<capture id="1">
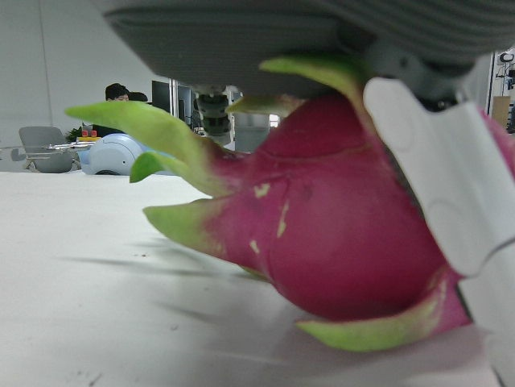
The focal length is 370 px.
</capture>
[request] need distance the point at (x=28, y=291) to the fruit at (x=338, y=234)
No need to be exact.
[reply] 0.17 m
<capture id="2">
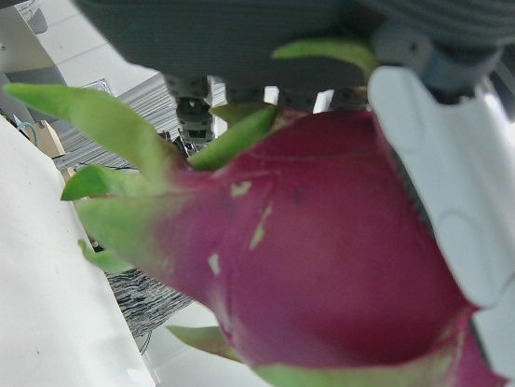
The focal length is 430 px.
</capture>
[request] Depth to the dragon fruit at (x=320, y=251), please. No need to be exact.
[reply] 0.09 m
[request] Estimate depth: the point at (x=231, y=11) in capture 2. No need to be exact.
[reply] 0.08 m
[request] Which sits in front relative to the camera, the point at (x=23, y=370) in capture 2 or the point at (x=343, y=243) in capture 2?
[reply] the point at (x=343, y=243) in capture 2
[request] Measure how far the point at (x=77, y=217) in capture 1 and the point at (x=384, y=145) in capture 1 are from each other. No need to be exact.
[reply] 0.31 m
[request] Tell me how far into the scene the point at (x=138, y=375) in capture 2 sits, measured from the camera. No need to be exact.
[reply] 1.07 m
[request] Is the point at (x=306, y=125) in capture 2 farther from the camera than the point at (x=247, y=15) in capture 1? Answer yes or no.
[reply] yes
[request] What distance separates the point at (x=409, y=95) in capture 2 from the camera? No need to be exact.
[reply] 0.07 m
